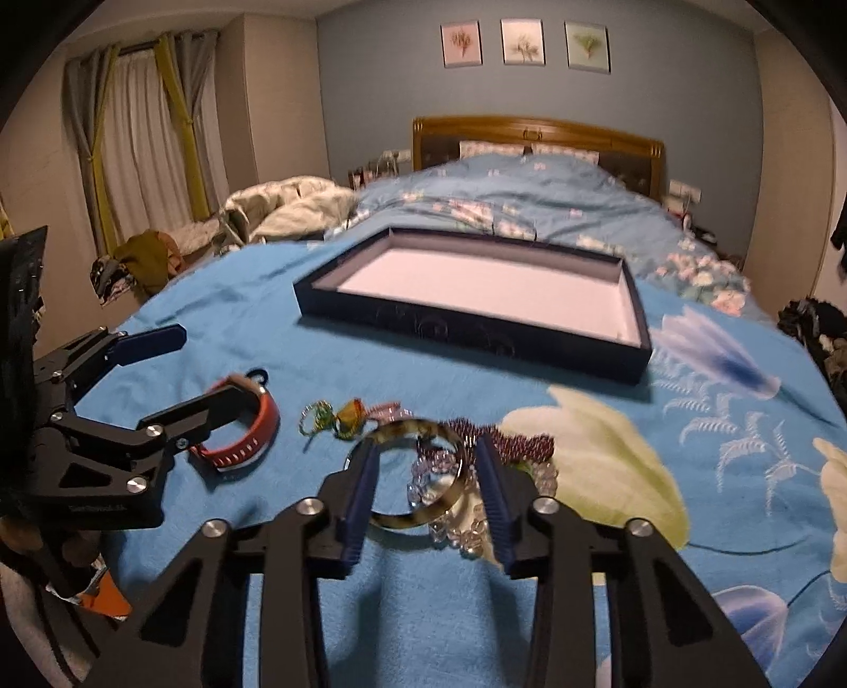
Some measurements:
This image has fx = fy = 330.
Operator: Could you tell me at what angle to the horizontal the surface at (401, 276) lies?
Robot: ~1 deg
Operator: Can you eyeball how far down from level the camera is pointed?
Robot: ~36 deg
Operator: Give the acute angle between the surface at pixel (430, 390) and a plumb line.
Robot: ~90 deg
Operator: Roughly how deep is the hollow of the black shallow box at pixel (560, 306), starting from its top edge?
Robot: ~0.028 meters
